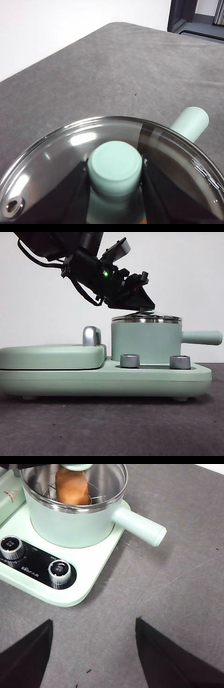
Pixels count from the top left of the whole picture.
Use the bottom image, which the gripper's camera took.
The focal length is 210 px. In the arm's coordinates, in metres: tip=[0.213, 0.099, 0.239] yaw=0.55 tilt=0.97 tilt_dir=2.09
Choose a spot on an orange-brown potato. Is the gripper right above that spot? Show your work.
Orange-brown potato: at (72, 487)
Spot straight below the gripper: (86, 682)
Offset right in the image ≈ -0.028 m
Offset up in the image ≈ 0.233 m
Image right, in the arm's axes = (cos(yaw), sin(yaw)) = (cos(0.55), sin(0.55)) = (0.853, 0.523)
Image up, in the arm's axes = (-sin(yaw), cos(yaw)) = (-0.523, 0.853)
Move = offset right * image right + offset up * image up = -0.028 * (0.853, 0.523) + 0.233 * (-0.523, 0.853) = (-0.146, 0.184) m
Goal = tip + move = (0.213, 0.099) + (-0.146, 0.184) = (0.067, 0.283) m
Distance to move = sqrt((-0.146)^2 + 0.184^2) = 0.235 m
Lined up (within 0.02 m)? 0.235 >= 0.02, so no
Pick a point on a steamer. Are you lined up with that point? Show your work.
Steamer: at (75, 525)
Spot straight below the gripper: (86, 682)
Offset right in the image ≈ -0.023 m
Offset up in the image ≈ 0.189 m
Image right, in the arm's axes = (cos(yaw), sin(yaw)) = (cos(0.55), sin(0.55)) = (0.853, 0.523)
Image up, in the arm's axes = (-sin(yaw), cos(yaw)) = (-0.523, 0.853)
Move = offset right * image right + offset up * image up = -0.023 * (0.853, 0.523) + 0.189 * (-0.523, 0.853) = (-0.118, 0.149) m
Goal = tip + move = (0.213, 0.099) + (-0.118, 0.149) = (0.095, 0.248) m
Distance to move = sqrt((-0.118)^2 + 0.149^2) = 0.190 m
Lined up (within 0.02 m)? 0.190 >= 0.02, so no
